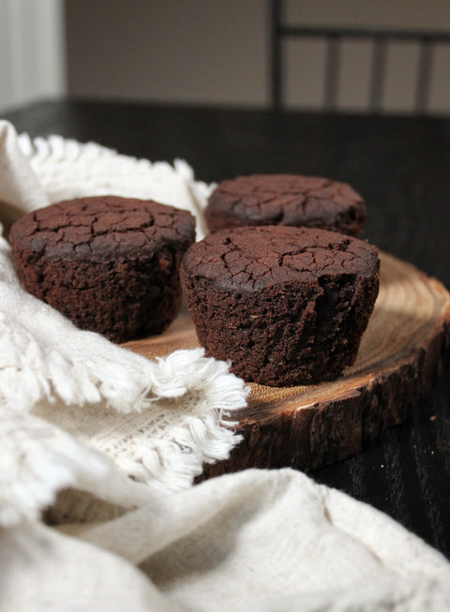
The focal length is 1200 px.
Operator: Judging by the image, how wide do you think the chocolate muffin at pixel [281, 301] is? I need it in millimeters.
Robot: 68 mm
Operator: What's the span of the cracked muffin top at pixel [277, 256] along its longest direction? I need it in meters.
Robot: 0.070 m
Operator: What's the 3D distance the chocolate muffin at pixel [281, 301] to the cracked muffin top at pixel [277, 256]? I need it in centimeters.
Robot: 2.0 cm
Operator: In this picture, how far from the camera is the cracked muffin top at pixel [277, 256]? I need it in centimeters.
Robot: 43.3 cm
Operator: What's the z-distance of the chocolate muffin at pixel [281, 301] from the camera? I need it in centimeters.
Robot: 42.2 cm
